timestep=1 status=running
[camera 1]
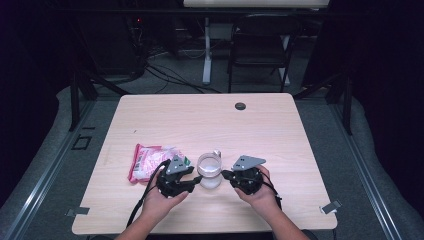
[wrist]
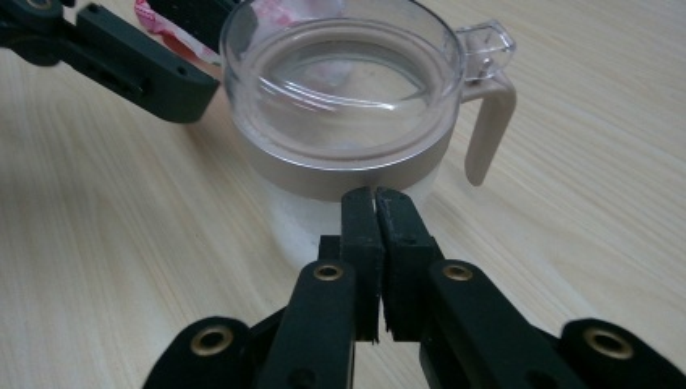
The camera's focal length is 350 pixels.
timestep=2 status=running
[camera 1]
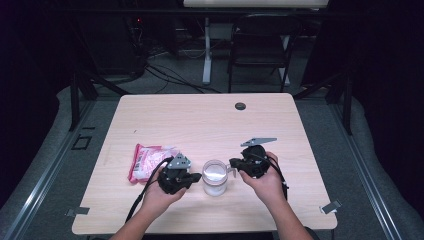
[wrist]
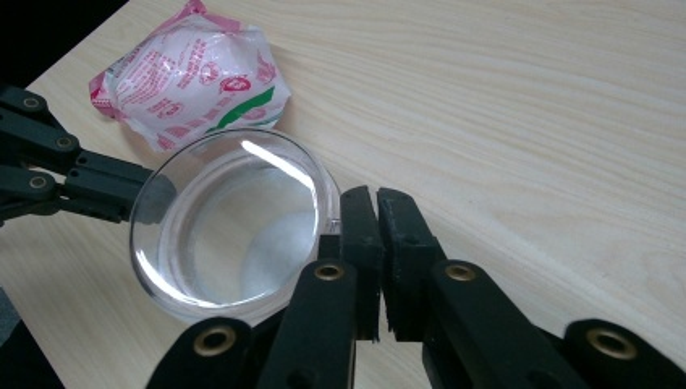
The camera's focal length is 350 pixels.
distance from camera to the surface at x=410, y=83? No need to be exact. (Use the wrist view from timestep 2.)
0.28 m

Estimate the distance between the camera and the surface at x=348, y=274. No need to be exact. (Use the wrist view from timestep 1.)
0.07 m

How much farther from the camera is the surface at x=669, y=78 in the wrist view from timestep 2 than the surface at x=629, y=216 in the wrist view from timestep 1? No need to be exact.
0.03 m

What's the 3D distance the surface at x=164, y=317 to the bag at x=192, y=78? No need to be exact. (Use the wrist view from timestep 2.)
0.18 m

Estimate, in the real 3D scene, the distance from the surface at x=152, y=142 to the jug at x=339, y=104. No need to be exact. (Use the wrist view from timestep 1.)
0.18 m

